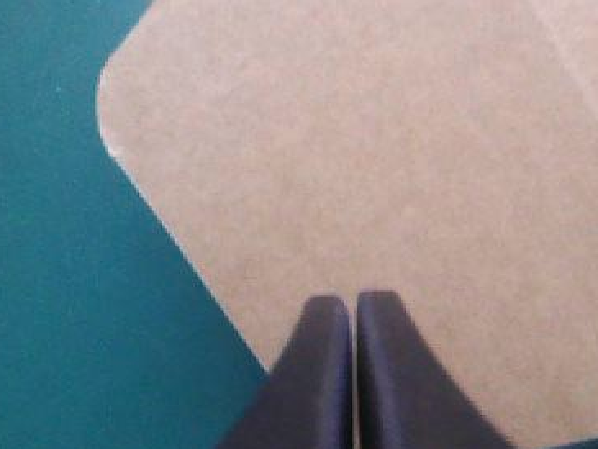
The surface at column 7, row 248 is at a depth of 27.5 centimeters.
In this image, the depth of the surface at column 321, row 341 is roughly 10.1 centimeters.
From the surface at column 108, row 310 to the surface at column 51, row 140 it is 6.0 centimeters.
